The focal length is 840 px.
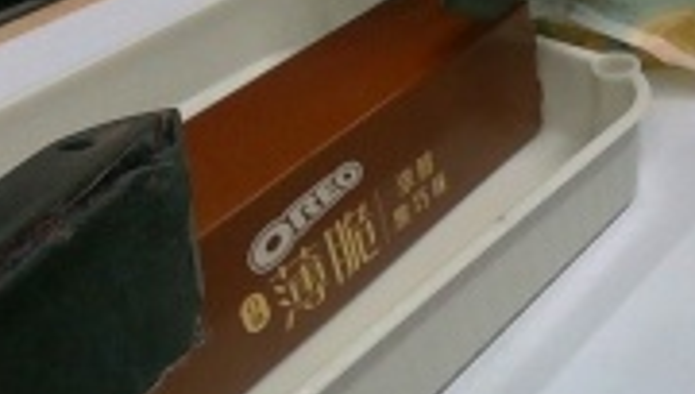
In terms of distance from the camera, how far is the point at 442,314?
8.49 inches

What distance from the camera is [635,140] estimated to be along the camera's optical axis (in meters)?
0.250

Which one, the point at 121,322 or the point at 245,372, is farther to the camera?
the point at 245,372

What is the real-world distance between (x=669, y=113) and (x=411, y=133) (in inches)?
4.44

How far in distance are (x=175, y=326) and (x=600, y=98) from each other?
0.700ft

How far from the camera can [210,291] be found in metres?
0.227

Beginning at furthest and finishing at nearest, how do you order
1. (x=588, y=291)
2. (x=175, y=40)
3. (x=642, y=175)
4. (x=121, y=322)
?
(x=175, y=40)
(x=642, y=175)
(x=588, y=291)
(x=121, y=322)

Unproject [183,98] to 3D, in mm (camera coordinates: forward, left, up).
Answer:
(378, 67, 43)

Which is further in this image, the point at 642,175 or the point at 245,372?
the point at 642,175

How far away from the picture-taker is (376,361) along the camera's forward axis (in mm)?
204

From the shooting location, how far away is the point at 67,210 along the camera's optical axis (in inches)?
3.01

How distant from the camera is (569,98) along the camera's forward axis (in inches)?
11.35

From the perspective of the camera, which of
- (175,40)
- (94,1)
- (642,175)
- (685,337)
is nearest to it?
(685,337)

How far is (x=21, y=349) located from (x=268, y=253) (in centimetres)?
16.6

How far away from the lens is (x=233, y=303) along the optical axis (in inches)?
9.19

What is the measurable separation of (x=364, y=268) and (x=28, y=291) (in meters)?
0.197

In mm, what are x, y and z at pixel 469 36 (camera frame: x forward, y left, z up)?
(268, -39, 52)

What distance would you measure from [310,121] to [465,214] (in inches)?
2.68

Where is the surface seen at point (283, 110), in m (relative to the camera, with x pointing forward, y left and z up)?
(0.253, 0.017, 0.026)

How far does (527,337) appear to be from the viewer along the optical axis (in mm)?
237

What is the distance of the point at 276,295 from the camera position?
9.54 inches

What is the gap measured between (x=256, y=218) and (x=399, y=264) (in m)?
0.062

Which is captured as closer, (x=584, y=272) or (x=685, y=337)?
(x=685, y=337)
